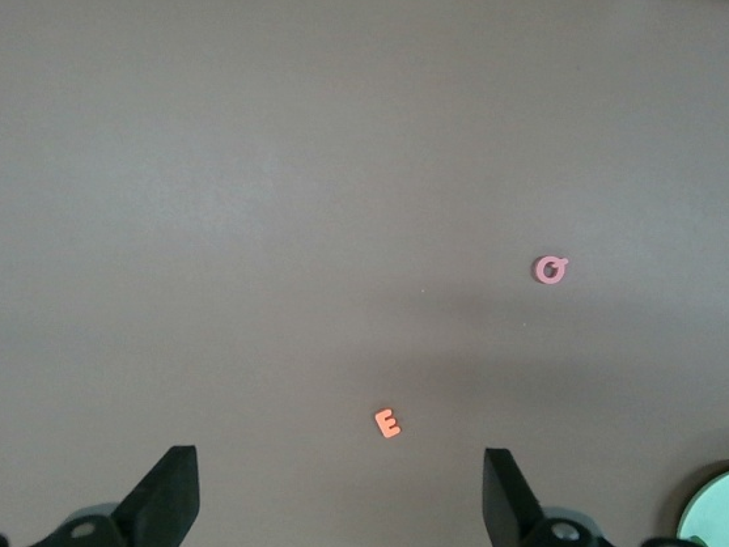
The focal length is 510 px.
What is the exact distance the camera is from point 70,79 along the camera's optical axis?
0.571m

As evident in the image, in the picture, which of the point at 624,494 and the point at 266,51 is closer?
the point at 266,51

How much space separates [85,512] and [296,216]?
437mm

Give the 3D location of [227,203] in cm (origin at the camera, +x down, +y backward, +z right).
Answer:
(-7.9, -58.2, -15.6)

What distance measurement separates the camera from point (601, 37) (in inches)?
22.67

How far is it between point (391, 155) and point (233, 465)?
1.347 ft

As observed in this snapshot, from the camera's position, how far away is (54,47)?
569 mm

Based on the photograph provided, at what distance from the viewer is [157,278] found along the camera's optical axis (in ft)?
1.923

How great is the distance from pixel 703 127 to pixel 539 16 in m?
0.231

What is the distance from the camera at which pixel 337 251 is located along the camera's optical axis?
0.587 meters

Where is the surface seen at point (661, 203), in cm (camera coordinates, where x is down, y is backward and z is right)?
(-8.2, -58.9, 34.9)

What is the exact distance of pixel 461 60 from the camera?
57.5 cm

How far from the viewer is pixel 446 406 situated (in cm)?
60.0

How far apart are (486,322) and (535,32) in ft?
1.101

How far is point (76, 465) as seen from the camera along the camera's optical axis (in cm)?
59.9

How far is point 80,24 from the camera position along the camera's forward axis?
1.863 ft

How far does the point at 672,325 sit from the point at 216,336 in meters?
0.542

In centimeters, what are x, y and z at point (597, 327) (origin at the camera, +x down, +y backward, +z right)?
(6.5, -59.7, 27.8)

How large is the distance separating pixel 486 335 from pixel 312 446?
246 millimetres
